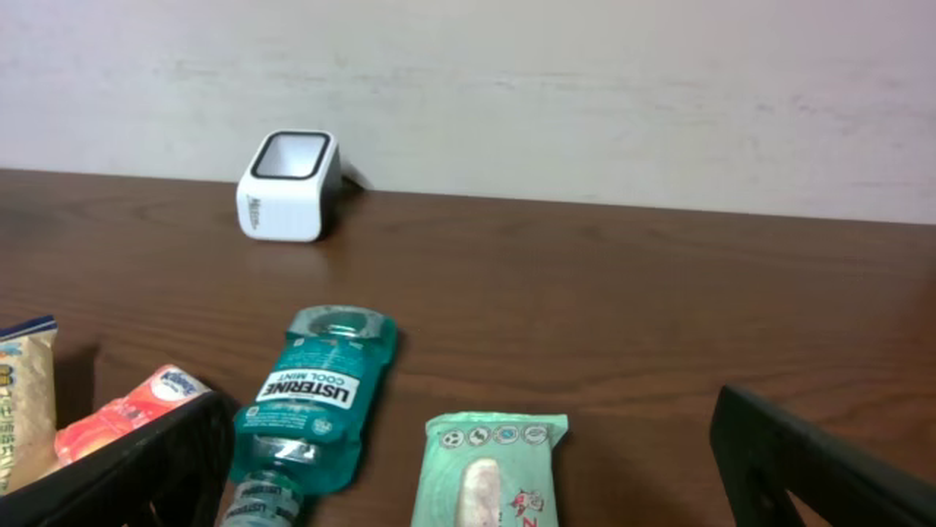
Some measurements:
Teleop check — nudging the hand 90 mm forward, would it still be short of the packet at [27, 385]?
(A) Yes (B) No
A

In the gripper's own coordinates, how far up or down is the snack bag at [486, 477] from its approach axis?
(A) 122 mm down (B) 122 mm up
A

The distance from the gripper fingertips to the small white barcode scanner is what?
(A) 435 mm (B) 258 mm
A

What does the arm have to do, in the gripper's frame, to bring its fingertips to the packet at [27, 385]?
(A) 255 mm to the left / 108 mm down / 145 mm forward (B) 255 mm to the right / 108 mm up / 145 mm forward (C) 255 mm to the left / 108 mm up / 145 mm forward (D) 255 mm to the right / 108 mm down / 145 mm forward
A

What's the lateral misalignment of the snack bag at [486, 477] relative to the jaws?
11 mm to the right

